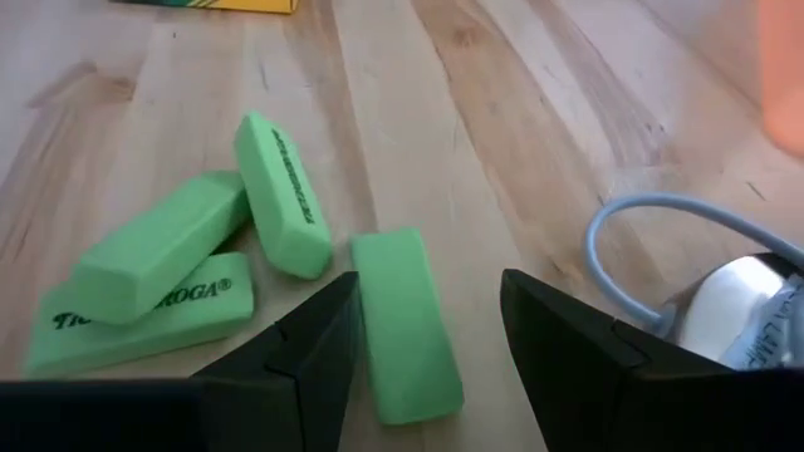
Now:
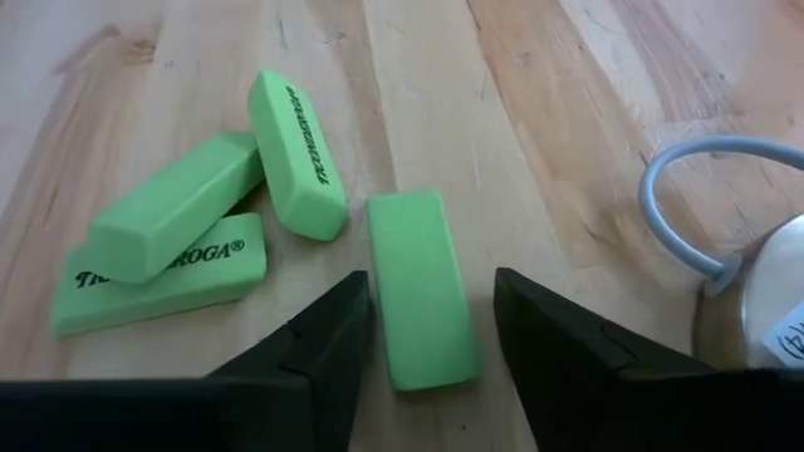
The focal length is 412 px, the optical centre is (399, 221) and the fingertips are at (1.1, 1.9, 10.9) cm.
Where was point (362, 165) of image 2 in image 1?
[344, 206]
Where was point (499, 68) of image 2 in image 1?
[469, 116]
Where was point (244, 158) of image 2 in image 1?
[230, 198]
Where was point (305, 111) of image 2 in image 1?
[290, 152]
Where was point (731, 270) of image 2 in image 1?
[668, 319]
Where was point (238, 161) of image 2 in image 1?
[225, 200]
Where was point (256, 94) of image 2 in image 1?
[243, 136]
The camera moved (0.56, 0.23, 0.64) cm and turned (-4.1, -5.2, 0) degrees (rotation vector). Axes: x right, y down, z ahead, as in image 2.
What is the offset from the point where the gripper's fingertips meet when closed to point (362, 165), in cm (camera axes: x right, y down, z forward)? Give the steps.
In image 1: (344, 206)
Lens distortion: small
With the camera's turn undone = (344, 206) rotated by (4.1, 5.2, 0) degrees = (382, 177)
Shift in x = 382 - 362 = 20 px
Pixels from centre = 382 - 399 = -17 px
Depth = (focal length × move right - pixels from centre × move ahead) / shift = (412 × 0.56 - (-17) × 0.64) / 20 = (230.72 - (-10.88)) / 20 = 241.6 / 20 = 12.1 cm
Right of the camera = (x - centre x) × depth / focal length = (362 - 399) × 12.1 / 412 = -1.1 cm
Down from the camera = (y - centre y) × depth / focal length = (165 - 221) × 12.1 / 412 = -1.6 cm
From the fingertips = (right, down, depth) - fingertips = (-1.1, -1.6, 12.1) - (1.1, 1.9, 10.9) = (-2.2, -3.5, 1.2) cm
Between the fingers? no
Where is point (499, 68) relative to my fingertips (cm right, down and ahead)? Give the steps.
In image 1: (469, 116)
Lens distortion: small, but there's too little parallax to triangulate reliably
Depth by eye ≈ 14.2 cm
Right of the camera = (x - centre x) × depth / focal length = (499 - 399) × 14.2 / 412 = 3.4 cm
Down from the camera = (y - centre y) × depth / focal length = (68 - 221) × 14.2 / 412 = -5.3 cm
From the fingertips = (right, down, depth) - fingertips = (3.4, -5.3, 14.2) - (1.1, 1.9, 10.9) = (2.3, -7.2, 3.3) cm
Between the fingers? no
